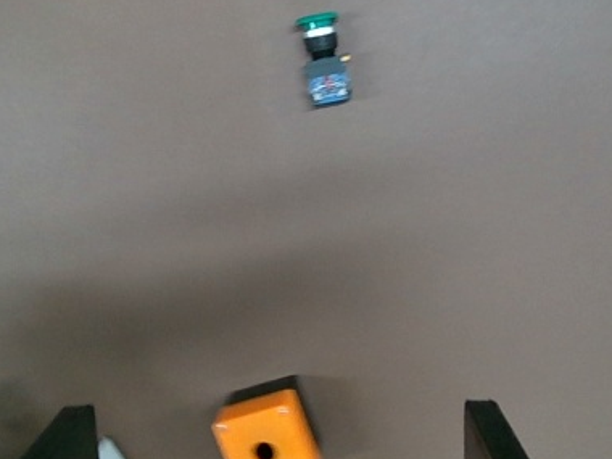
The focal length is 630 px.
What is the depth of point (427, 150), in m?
0.570
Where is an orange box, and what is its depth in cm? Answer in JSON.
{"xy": [263, 432], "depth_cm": 56.1}
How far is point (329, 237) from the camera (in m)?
0.591
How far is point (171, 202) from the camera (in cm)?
60.1
